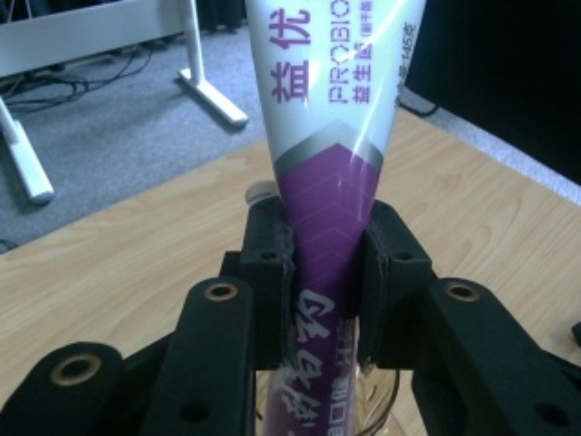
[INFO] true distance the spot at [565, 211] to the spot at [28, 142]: 1.54 m
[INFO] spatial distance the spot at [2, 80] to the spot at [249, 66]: 1.03 m
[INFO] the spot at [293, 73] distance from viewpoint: 0.08 m
